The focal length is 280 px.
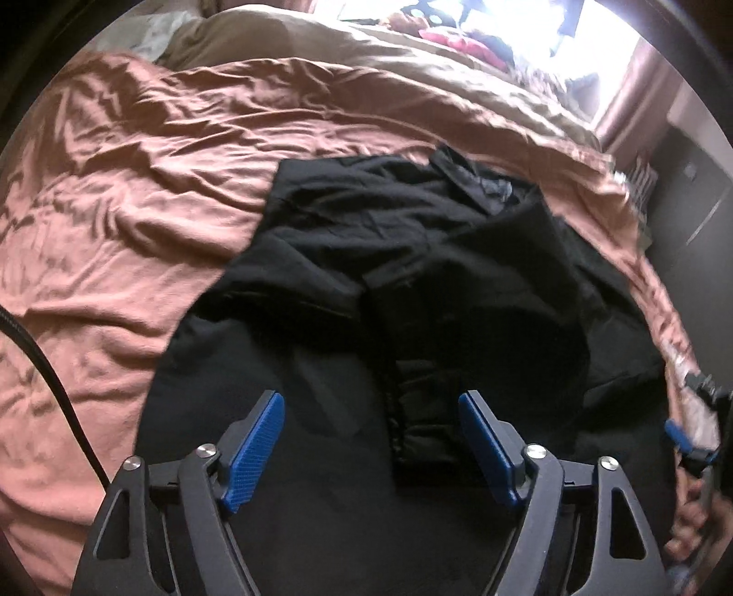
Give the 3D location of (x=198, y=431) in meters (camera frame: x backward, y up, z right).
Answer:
(-0.109, -0.053, -0.080)

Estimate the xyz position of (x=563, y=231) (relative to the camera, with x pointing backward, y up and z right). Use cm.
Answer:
(-33.1, 13.0, 29.3)

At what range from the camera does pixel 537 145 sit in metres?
0.416

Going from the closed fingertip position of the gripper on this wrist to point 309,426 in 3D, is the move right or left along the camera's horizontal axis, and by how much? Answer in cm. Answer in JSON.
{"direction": "left", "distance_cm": 2.7}

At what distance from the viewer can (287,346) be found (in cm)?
14.8

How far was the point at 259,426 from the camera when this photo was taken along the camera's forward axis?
8.6cm

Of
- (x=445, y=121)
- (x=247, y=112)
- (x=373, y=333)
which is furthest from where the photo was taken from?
(x=445, y=121)

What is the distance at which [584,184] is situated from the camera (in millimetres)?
428

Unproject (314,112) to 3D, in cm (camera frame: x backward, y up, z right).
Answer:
(-35.8, 33.2, -8.4)

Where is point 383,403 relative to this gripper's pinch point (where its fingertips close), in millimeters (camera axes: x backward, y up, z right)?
(-14, -10, 9)

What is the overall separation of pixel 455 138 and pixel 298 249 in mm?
410

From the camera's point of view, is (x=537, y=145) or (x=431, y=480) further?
(x=537, y=145)

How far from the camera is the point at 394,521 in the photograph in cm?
11.1

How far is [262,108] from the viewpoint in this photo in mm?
339

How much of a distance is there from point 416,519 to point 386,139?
0.443 m

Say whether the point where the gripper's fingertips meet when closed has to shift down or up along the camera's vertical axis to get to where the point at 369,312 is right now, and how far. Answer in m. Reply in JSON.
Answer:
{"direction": "up", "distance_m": 0.039}

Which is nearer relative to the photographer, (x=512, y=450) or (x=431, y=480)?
(x=512, y=450)

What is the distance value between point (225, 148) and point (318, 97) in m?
0.220

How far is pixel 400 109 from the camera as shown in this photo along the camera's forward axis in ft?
1.283

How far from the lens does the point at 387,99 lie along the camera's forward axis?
1.268 ft

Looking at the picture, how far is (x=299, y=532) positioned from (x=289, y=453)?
3.9 cm

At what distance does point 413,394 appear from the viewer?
14.8 centimetres

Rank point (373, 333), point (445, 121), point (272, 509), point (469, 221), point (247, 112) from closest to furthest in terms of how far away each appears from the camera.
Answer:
point (272, 509)
point (373, 333)
point (469, 221)
point (247, 112)
point (445, 121)

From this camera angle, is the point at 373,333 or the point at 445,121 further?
the point at 445,121

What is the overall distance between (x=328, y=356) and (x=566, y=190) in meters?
0.592

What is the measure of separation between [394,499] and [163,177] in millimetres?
364

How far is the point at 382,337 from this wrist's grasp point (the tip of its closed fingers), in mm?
40
